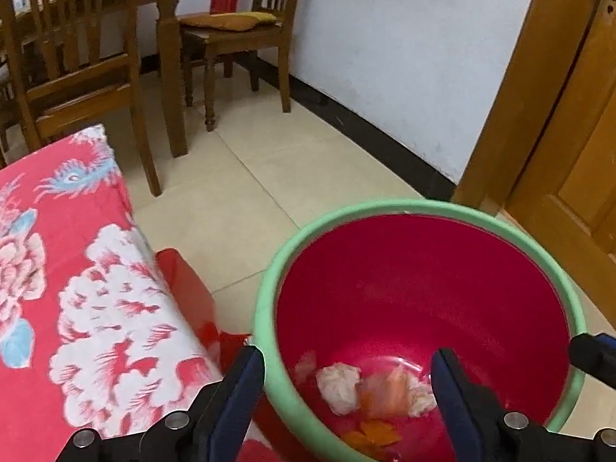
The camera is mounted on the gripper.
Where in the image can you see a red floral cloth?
(82, 329)
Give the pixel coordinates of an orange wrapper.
(372, 434)
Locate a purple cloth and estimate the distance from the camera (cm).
not visible
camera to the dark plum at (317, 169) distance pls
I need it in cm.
no dark plum in this image
